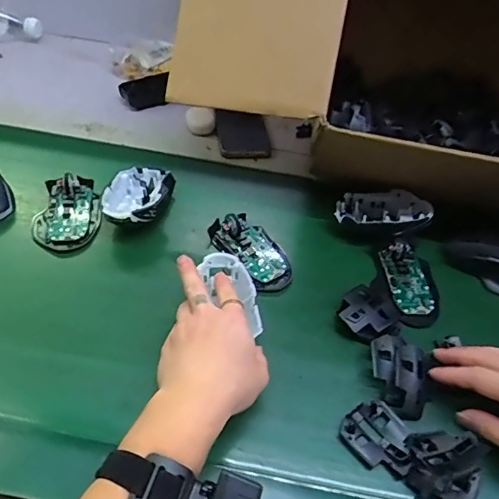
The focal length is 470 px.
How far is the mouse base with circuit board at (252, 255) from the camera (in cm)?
55.3
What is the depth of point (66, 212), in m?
0.555
